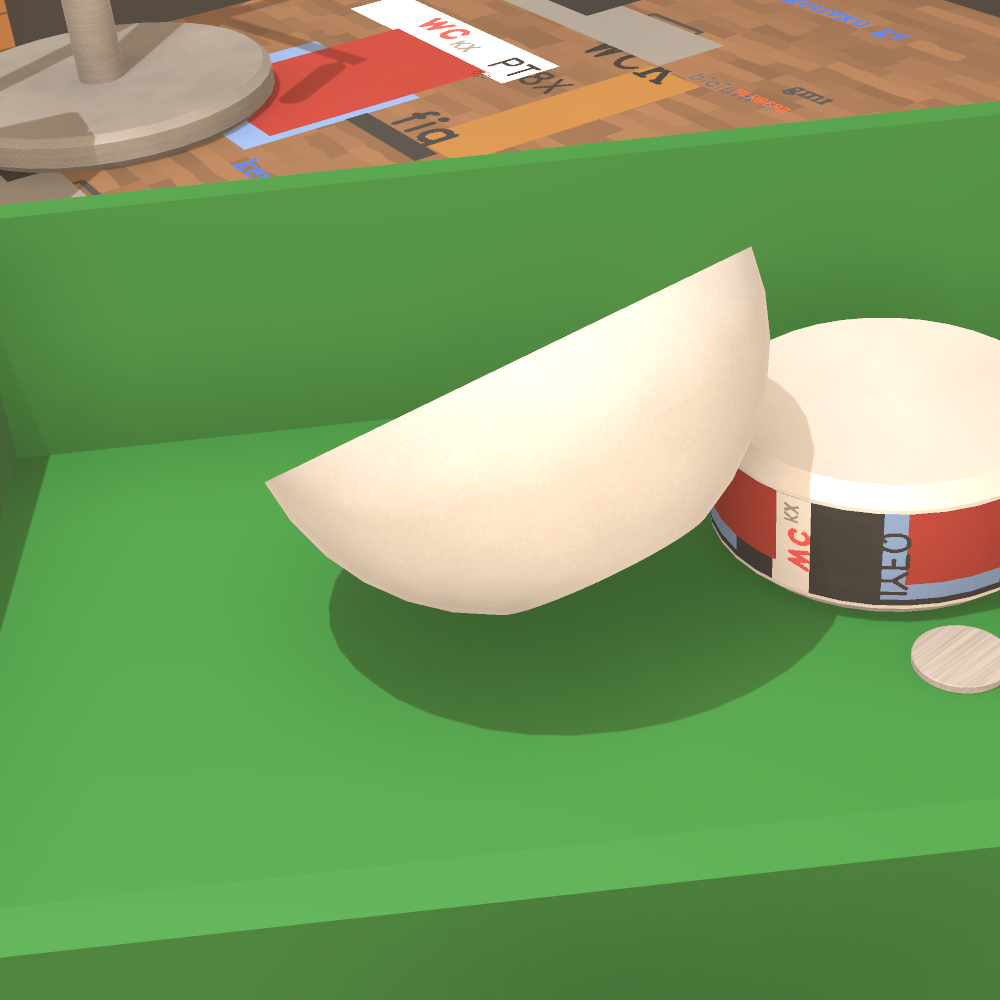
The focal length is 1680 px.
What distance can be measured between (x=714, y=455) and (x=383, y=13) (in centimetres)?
50.6

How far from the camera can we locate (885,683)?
1.202 feet

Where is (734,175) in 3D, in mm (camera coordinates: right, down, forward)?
(62, -85, 443)

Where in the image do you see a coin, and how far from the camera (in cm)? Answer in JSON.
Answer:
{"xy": [958, 659], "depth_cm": 36.8}

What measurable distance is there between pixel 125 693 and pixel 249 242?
12.8 cm

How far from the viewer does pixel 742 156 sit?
17.31 inches

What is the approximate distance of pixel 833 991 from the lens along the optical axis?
24.3 centimetres

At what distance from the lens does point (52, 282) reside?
0.445m

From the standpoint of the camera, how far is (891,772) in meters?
0.344

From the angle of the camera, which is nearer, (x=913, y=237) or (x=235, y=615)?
(x=235, y=615)

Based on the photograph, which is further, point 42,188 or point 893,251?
point 42,188

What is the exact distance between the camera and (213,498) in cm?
44.9

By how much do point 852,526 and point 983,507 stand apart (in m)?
0.028

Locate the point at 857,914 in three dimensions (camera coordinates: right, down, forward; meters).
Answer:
(0.050, 0.058, 0.234)

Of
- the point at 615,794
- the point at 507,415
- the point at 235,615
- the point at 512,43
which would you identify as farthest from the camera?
the point at 512,43

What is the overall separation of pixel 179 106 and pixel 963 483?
1.333 feet

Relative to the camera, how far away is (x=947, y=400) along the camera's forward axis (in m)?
0.394

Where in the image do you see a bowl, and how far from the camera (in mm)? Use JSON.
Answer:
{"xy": [552, 456], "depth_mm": 320}

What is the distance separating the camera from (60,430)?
0.470 meters
